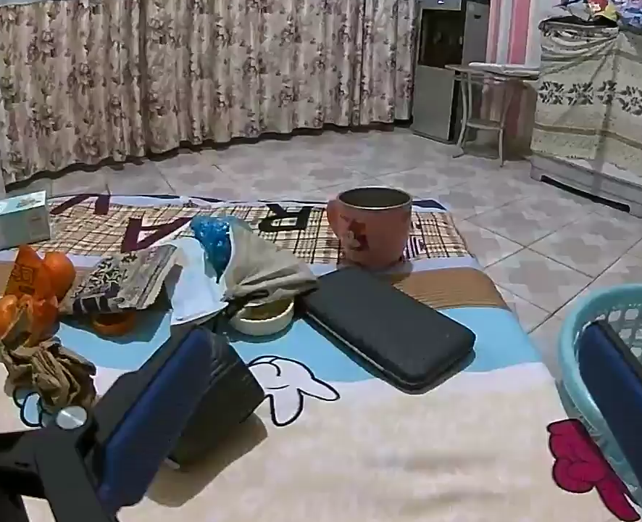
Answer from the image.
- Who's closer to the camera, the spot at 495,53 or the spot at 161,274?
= spot at 161,274
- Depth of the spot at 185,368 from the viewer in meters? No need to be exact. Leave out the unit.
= 0.1
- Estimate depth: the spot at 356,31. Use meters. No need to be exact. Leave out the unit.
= 2.7
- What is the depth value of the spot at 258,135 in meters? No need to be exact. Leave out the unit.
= 2.8
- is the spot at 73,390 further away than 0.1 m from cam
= Yes.
